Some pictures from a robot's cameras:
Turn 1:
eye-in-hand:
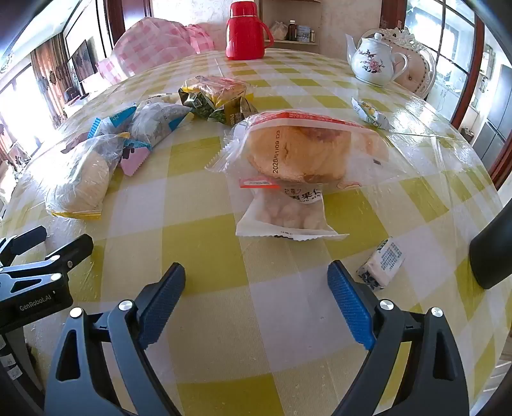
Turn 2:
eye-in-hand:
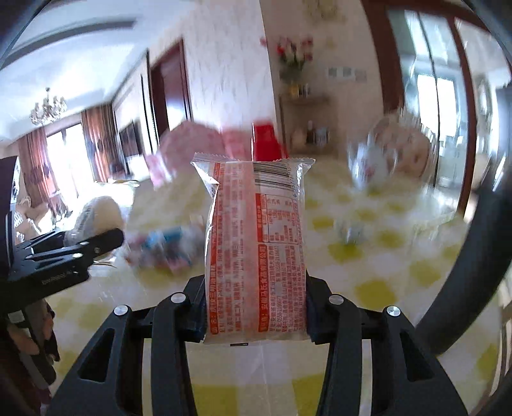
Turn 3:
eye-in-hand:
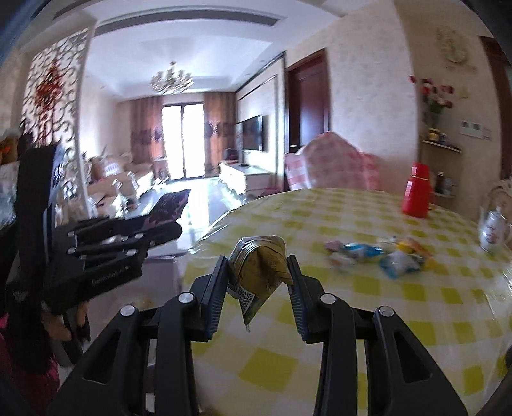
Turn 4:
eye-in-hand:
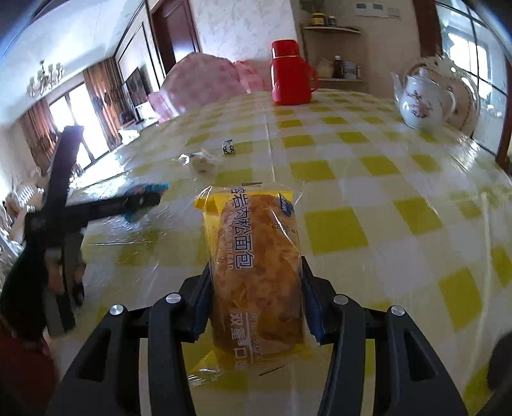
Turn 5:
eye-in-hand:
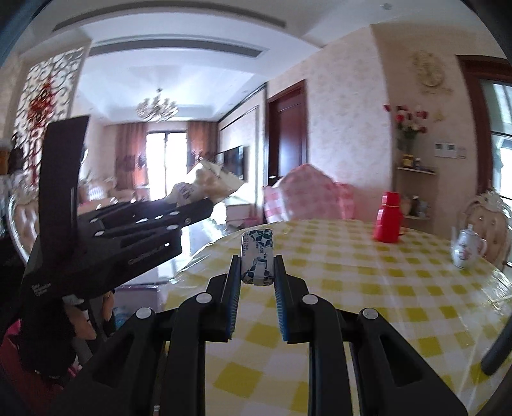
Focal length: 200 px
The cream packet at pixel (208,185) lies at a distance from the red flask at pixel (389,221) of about 87 centimeters.
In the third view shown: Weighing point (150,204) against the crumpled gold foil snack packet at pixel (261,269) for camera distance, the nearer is the crumpled gold foil snack packet at pixel (261,269).
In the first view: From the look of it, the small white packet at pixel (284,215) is 12 centimeters from the camera.
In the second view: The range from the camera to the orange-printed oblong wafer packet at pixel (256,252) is 9 centimeters.
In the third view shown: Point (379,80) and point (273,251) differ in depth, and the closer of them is point (273,251).
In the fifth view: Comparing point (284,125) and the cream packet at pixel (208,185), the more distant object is point (284,125).
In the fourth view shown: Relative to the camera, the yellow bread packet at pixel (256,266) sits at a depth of 10 centimeters.
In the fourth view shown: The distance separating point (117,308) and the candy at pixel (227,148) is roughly 32 centimeters.
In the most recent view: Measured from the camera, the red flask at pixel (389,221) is 76 centimeters away.
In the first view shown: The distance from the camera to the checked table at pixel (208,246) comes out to 13 centimeters.
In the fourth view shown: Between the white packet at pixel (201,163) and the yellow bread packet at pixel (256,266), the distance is 23 centimeters.
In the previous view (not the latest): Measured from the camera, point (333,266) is 15 centimeters away.
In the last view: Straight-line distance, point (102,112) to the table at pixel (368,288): 557 centimeters.
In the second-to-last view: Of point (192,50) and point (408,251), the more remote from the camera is point (192,50).
